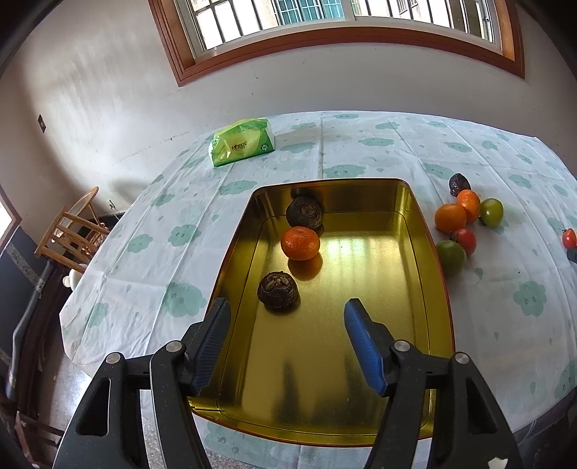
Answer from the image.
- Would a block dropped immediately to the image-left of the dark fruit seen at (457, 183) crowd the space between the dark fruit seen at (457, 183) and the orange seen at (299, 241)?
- Yes.
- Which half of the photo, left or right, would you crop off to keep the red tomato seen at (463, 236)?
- Left.
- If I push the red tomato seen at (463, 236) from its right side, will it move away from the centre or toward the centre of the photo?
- Toward the centre.
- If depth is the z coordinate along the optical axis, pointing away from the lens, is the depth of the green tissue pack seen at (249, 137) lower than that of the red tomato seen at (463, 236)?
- No.
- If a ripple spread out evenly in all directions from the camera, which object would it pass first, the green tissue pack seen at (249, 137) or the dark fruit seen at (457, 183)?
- The dark fruit.
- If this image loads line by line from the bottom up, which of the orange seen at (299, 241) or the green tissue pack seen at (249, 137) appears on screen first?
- The orange.
